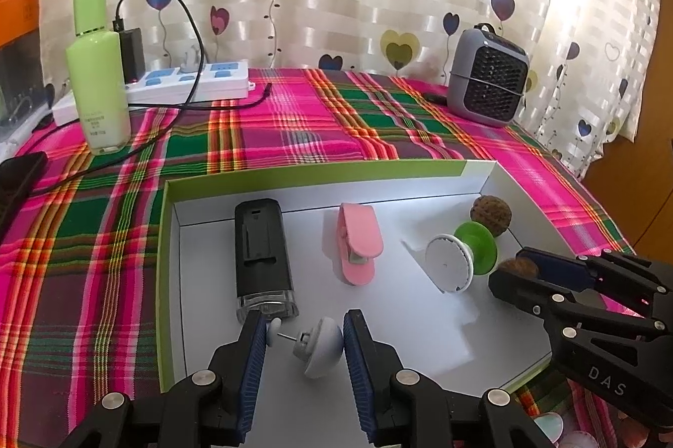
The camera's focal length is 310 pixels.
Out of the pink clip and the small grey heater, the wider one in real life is the small grey heater.
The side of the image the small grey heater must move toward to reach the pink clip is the left.
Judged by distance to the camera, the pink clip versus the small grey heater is closer.
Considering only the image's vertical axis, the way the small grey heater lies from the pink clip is up.
